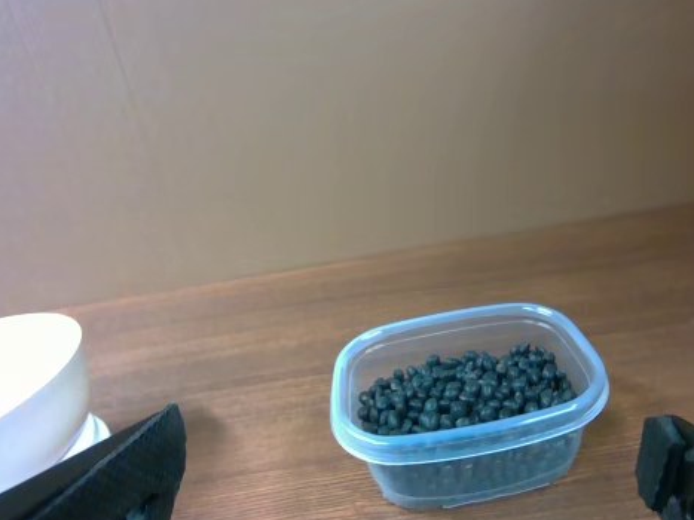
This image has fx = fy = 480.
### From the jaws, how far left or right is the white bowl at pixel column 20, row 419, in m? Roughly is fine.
left by 0.23

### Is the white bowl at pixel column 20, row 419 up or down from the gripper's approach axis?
down

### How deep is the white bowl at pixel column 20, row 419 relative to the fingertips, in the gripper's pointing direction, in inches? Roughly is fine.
5

